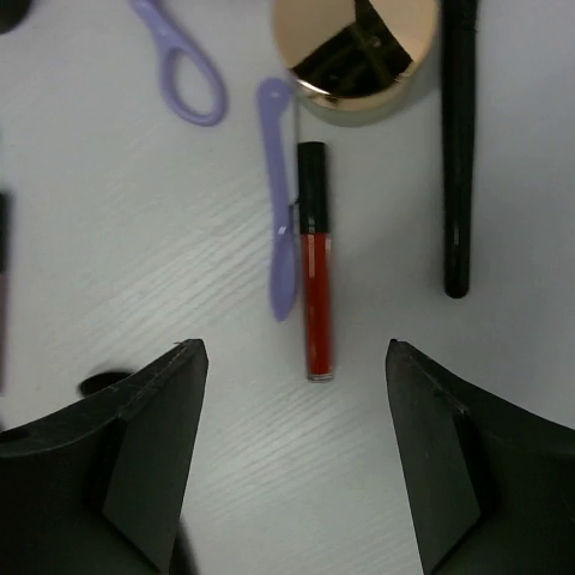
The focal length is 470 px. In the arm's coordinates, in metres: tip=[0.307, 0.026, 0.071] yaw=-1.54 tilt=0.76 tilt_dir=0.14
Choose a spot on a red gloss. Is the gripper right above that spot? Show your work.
Red gloss: pixel (316, 276)
Going straight down, the gripper lands at: (309, 320)
Gap right in the image ≈ 0.003 m
Gap up in the image ≈ 0.020 m
Image right, in the arm's axes = (cos(yaw), sin(yaw)) = (cos(-1.54), sin(-1.54)) = (0.031, -1.000)
Image up, in the arm's axes = (-sin(yaw), cos(yaw)) = (1.000, 0.031)
Move = gap right × image right + gap up × image up = 0.003 × (0.031, -1.000) + 0.020 × (1.000, 0.031) = (0.020, -0.002) m
Goal = tip + move = (0.307, 0.026) + (0.020, -0.002) = (0.327, 0.024) m
Distance to move = √(0.020² + (-0.002)²) = 0.02010 m
Lined up (within 0.02 m)? 0.02010 ≥ 0.02, so no
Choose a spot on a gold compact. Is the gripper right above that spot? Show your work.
Gold compact: pixel (356, 48)
Going straight down, the gripper lands at: (309, 320)
Gap right in the image ≈ 0.019 m
Gap up in the image ≈ 0.099 m
Image right, in the arm's axes = (cos(yaw), sin(yaw)) = (cos(-1.54), sin(-1.54)) = (0.031, -1.000)
Image up, in the arm's axes = (-sin(yaw), cos(yaw)) = (1.000, 0.031)
Move = gap right × image right + gap up × image up = 0.019 × (0.031, -1.000) + 0.099 × (1.000, 0.031) = (0.100, -0.016) m
Goal = tip + move = (0.307, 0.026) + (0.100, -0.016) = (0.407, 0.010) m
Distance to move = √(0.100² + (-0.016)²) = 0.101 m
Lined up (within 0.02 m)? 0.101 ≥ 0.02, so no
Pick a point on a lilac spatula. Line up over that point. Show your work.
Lilac spatula: pixel (278, 204)
Going straight down, the gripper lands at: (309, 320)
Gap right in the image ≈ -0.014 m
Gap up in the image ≈ 0.050 m
Image right, in the arm's axes = (cos(yaw), sin(yaw)) = (cos(-1.54), sin(-1.54)) = (0.031, -1.000)
Image up, in the arm's axes = (-sin(yaw), cos(yaw)) = (1.000, 0.031)
Move = gap right × image right + gap up × image up = -0.014 × (0.031, -1.000) + 0.050 × (1.000, 0.031) = (0.050, 0.016) m
Goal = tip + move = (0.307, 0.026) + (0.050, 0.016) = (0.357, 0.042) m
Distance to move = √(0.050² + 0.016²) = 0.052 m
Lined up before the move (within 0.02 m)? 0.052 ≥ 0.02, so no
